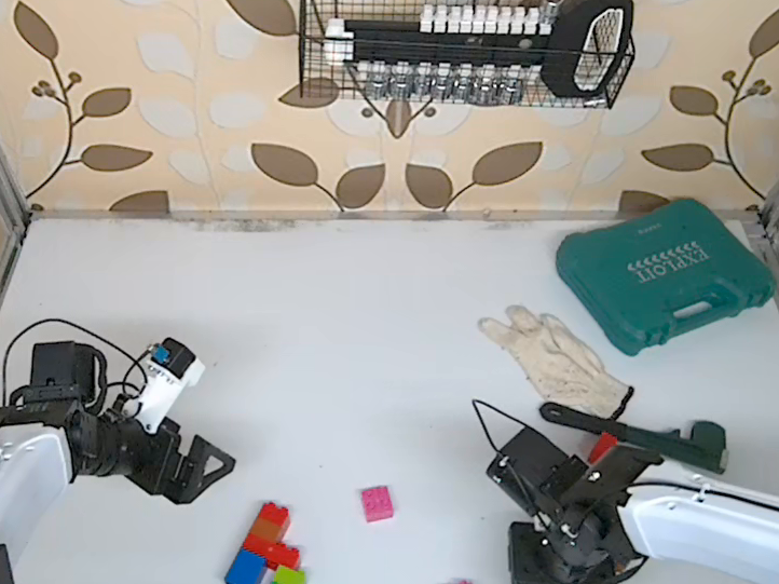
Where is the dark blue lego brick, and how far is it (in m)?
(246, 573), 0.879 m
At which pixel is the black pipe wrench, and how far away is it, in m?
(706, 442), 0.974 m
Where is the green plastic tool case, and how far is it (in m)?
(646, 273), 1.090 m
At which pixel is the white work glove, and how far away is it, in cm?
(559, 365), 104.5 cm
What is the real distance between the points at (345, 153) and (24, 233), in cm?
51.4
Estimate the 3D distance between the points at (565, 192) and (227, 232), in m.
0.526
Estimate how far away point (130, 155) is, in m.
1.182
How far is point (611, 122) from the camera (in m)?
1.133
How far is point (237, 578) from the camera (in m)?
0.861
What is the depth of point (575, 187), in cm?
123.0
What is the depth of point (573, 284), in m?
1.116
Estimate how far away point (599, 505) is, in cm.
61.4
